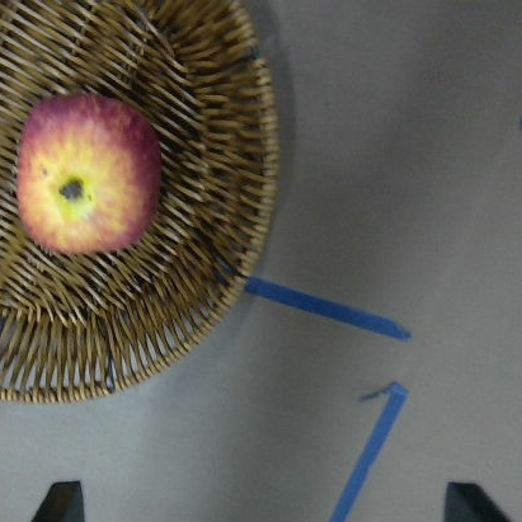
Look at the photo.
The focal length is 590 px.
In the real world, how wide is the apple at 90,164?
0.06 m
